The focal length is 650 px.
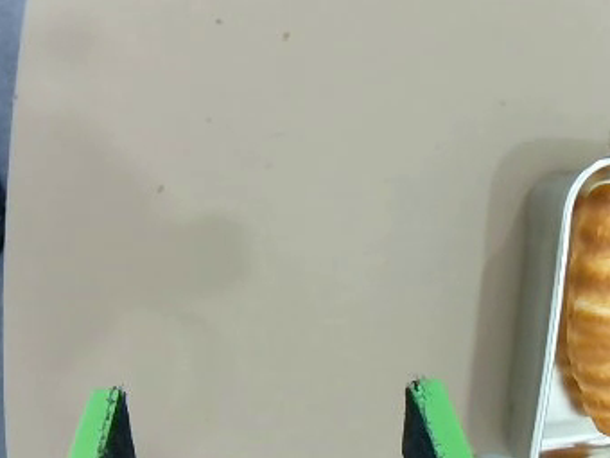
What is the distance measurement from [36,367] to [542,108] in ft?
0.993

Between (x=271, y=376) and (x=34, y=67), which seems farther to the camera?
(x=271, y=376)

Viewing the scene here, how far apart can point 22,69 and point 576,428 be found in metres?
0.371

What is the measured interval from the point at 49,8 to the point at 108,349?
0.175 m

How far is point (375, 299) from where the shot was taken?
0.335 m

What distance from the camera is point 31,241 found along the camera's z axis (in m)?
0.307

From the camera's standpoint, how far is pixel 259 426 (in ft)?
1.097

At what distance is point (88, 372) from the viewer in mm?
318

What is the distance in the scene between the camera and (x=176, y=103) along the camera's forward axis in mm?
309

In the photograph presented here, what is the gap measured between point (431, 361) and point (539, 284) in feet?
0.234

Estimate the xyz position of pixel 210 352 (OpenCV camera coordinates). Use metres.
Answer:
(-0.048, 0.063, 0.326)

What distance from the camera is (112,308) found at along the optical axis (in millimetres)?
316

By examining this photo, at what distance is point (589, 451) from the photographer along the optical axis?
0.360m

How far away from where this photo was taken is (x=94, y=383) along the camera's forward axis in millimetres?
320

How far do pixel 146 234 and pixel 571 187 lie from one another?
0.683 feet

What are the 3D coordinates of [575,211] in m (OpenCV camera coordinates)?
(0.144, -0.010, 0.327)

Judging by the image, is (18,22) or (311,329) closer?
(311,329)

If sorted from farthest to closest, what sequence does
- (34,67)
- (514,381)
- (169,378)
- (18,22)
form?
(18,22)
(514,381)
(169,378)
(34,67)

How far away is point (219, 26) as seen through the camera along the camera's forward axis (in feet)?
1.007

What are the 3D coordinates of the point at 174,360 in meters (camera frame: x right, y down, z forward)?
(-0.066, 0.067, 0.324)

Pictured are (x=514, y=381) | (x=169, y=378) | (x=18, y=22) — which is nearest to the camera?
(x=169, y=378)

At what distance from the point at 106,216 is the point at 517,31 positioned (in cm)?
23.5
